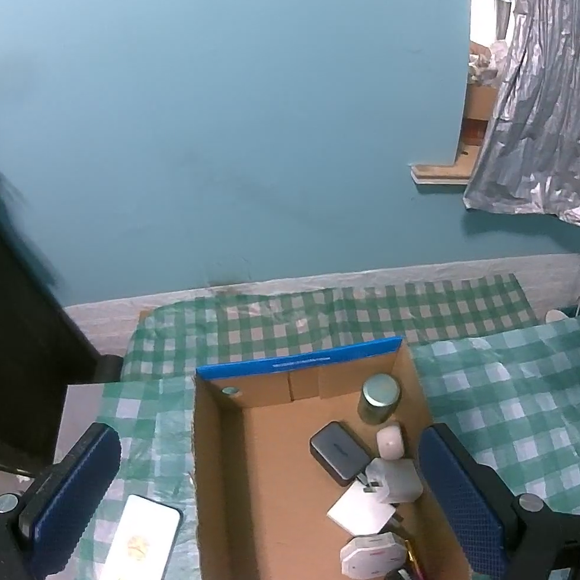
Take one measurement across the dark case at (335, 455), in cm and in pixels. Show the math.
True span ≈ 5.2 cm
Opposite edges: (322, 468), (357, 436)
Span in the image = √((357 - 322)² + (468 - 436)²) = 47 px
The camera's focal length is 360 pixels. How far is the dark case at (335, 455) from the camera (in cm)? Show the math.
Depth = focal length × true span / span in the image = 360 × 5.2 / 47 = 39.8 cm
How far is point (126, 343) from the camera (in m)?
1.198
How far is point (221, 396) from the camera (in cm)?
43.4
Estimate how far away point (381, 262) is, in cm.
94.4
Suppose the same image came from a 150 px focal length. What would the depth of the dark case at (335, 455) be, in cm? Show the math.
Depth = focal length × true span / span in the image = 150 × 5.2 / 47 = 16.6 cm
